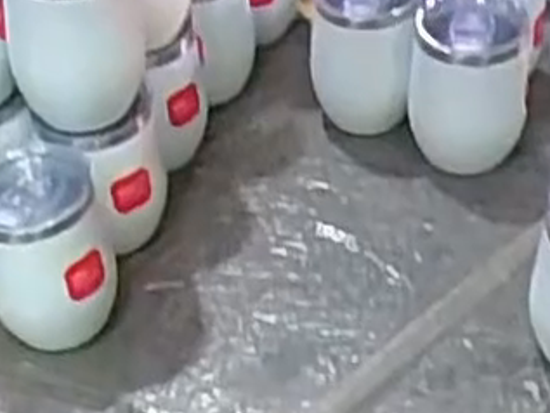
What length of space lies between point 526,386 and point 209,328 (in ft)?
0.694

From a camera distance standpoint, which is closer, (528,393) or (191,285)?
(528,393)

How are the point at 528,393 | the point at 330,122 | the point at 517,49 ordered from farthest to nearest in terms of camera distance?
the point at 330,122, the point at 517,49, the point at 528,393

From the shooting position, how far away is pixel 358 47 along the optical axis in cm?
90.3

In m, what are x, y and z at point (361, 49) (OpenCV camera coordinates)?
(0.065, -0.117, 0.903)

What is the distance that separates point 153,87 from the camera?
2.851 ft

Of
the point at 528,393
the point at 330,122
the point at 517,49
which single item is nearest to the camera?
the point at 528,393

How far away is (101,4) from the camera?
0.737 metres

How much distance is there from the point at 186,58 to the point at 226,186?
10.2 centimetres

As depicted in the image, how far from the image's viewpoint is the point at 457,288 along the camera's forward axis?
0.827 m

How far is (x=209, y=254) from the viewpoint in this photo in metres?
0.871

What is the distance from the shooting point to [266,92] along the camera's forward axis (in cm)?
102.3

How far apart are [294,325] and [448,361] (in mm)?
106

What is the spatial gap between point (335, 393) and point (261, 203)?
0.646ft

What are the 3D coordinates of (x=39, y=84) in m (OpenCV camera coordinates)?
(-0.153, -0.080, 0.785)

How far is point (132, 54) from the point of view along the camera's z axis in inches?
31.78

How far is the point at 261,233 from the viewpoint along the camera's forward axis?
2.907 ft

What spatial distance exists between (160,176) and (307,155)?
13.9cm

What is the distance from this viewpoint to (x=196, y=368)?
0.783 m

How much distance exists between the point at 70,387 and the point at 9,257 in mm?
98

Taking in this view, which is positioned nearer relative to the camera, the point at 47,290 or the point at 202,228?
the point at 47,290

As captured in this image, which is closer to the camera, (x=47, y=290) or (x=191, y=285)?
(x=47, y=290)

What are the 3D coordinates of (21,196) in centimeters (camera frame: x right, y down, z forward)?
(-16.2, -0.6, 77.1)
